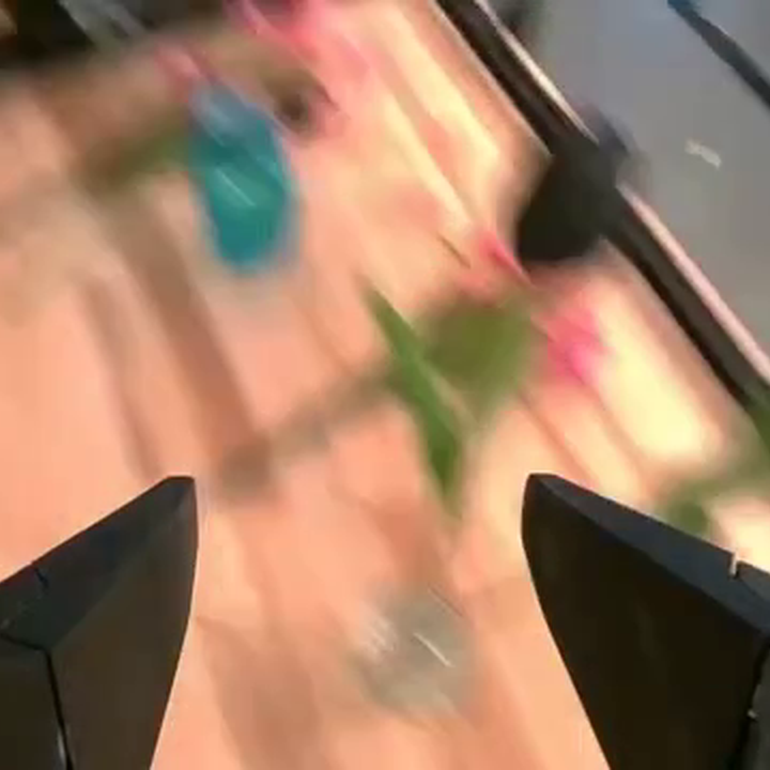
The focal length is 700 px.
the blue vase horizontal side vs hand = Left
the blue vase along-axis offset from the gripper tips = 369 millimeters
Up/down (gripper camera) from the gripper's centerline to the blue vase = Up
